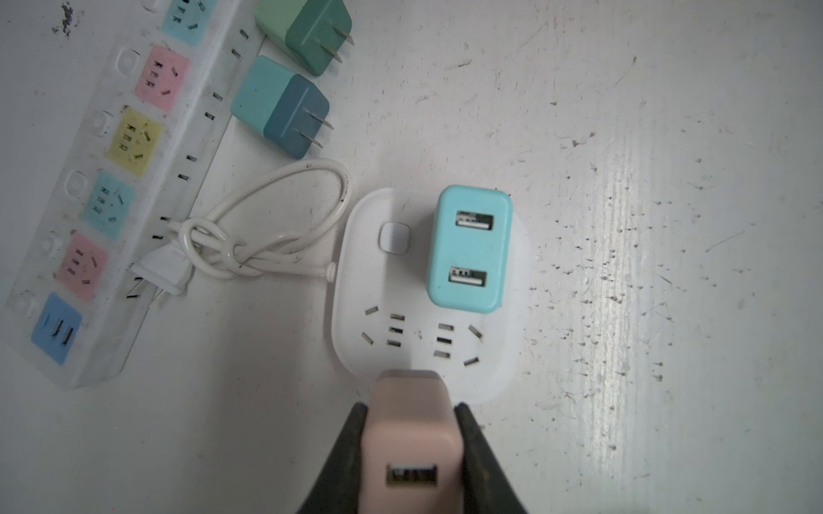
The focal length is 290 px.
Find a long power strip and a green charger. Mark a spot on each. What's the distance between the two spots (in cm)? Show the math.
Long power strip: at (150, 134), depth ≈ 18.4 cm
Green charger: at (307, 25), depth ≈ 17.2 cm
Gap across the image ≈ 11.8 cm
Depth gap = 18.4 − 17.2 = 1.2 cm
Total distance = √(gap across the image² + depth gap²) = √(11.8² + 1.2²) = 11.9 cm
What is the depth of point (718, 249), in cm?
15.1
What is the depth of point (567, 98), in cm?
16.8
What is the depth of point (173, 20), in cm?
18.5
